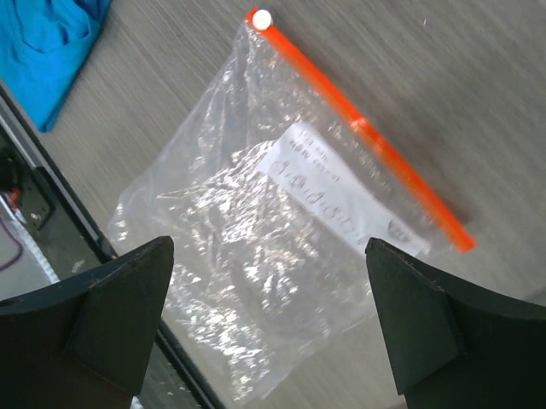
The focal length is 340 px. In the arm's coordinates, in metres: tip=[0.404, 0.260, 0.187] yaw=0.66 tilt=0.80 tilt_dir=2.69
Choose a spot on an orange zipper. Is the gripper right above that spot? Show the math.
Orange zipper: at (322, 85)
Spot straight below the gripper: (332, 204)
Gap right in the picture ≈ -0.016 m
Gap up in the picture ≈ 0.088 m
Picture right, in the arm's axes = (cos(yaw), sin(yaw)) = (cos(0.66), sin(0.66)) = (0.790, 0.613)
Picture up, in the arm's axes = (-sin(yaw), cos(yaw)) = (-0.613, 0.790)
Move = gap right * picture right + gap up * picture up = -0.016 * (0.790, 0.613) + 0.088 * (-0.613, 0.790) = (-0.067, 0.060) m
New position = tip + move = (0.404, 0.260) + (-0.067, 0.060) = (0.337, 0.320) m
Distance to move = sqrt((-0.067)^2 + 0.060^2) = 0.090 m
Lined up (within 0.02 m)? 0.090 >= 0.02, so no
